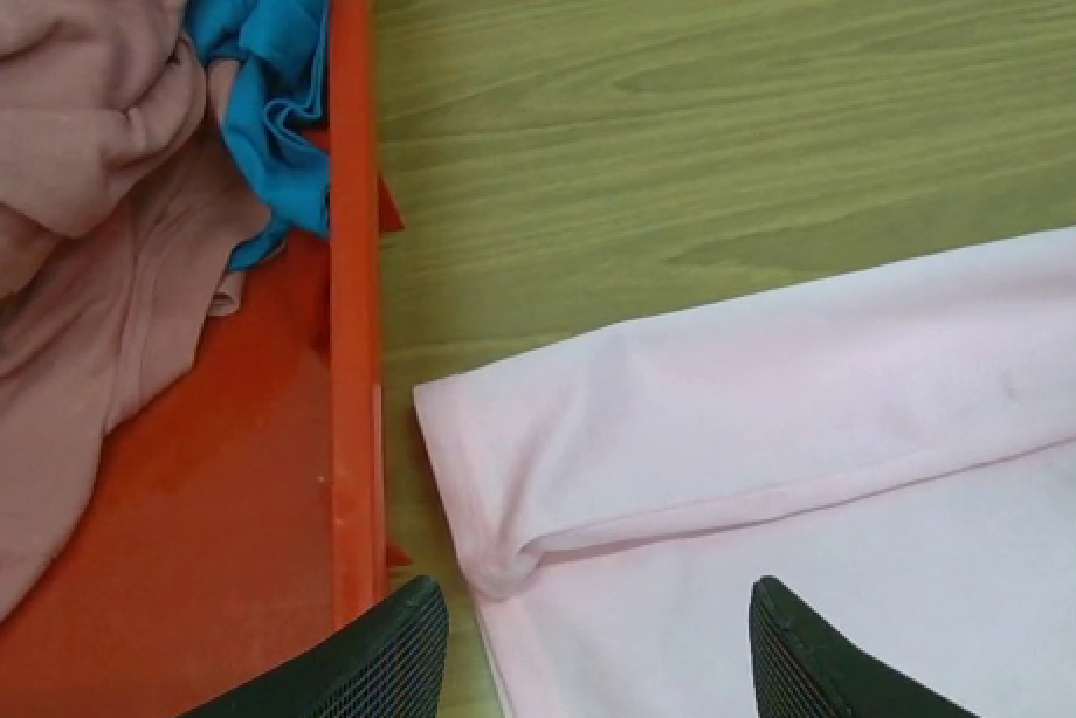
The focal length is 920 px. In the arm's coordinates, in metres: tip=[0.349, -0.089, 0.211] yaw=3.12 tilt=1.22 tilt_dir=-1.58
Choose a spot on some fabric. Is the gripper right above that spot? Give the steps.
Fabric: pixel (59, 209)
Going straight down, the gripper lands at: (632, 713)
Error right in the picture ≈ -0.187 m
Error up in the picture ≈ 0.154 m
Picture right, in the arm's axes = (cos(yaw), sin(yaw)) = (cos(3.12), sin(3.12)) = (-1.000, 0.022)
Picture up, in the arm's axes = (-sin(yaw), cos(yaw)) = (-0.022, -1.000)
Move = error right × picture right + error up × picture up = -0.187 × (-1.000, 0.022) + 0.154 × (-0.022, -1.000) = (0.184, -0.158) m
New position = tip + move = (0.349, -0.089) + (0.184, -0.158) = (0.533, -0.247) m
Length of the move = √(0.184² + (-0.158)²) = 0.243 m
Lined up (within 0.02 m)? 0.243 ≥ 0.02, so no
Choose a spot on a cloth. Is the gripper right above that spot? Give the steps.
Cloth: pixel (1058, 466)
Going straight down, the gripper lands at: (632, 713)
Error right in the picture ≈ 0.164 m
Error up in the picture ≈ 0.092 m
Picture right, in the arm's axes = (cos(yaw), sin(yaw)) = (cos(3.12), sin(3.12)) = (-1.000, 0.022)
Picture up, in the arm's axes = (-sin(yaw), cos(yaw)) = (-0.022, -1.000)
Move = error right × picture right + error up × picture up = 0.164 × (-1.000, 0.022) + 0.092 × (-0.022, -1.000) = (-0.166, -0.088) m
New position = tip + move = (0.349, -0.089) + (-0.166, -0.088) = (0.183, -0.177) m
Length of the move = √((-0.166)² + (-0.088)²) = 0.188 m
Lined up (within 0.02 m)? 0.188 ≥ 0.02, so no
